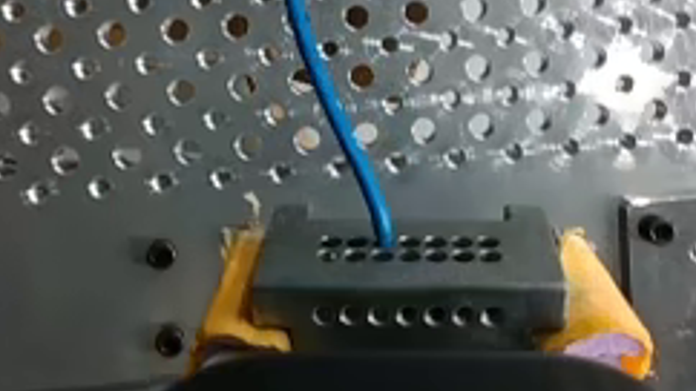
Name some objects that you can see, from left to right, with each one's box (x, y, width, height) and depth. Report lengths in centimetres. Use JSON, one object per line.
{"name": "black screw", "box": [144, 239, 34, 31], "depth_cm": 29.4}
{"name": "black screw", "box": [155, 325, 29, 31], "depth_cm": 29.8}
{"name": "gray metal block", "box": [250, 207, 317, 144], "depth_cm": 11.1}
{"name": "black screw", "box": [638, 216, 38, 28], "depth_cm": 29.5}

